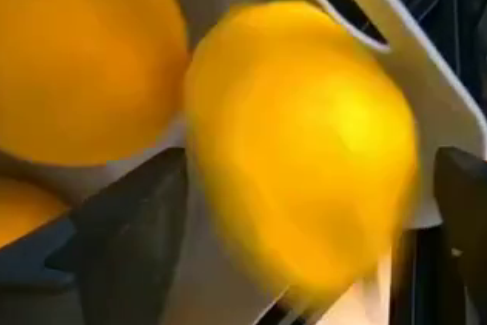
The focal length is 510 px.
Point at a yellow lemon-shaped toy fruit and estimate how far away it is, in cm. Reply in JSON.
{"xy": [302, 137], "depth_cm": 8.4}
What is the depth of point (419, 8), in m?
0.181
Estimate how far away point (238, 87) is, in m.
0.088
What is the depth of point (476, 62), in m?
0.175
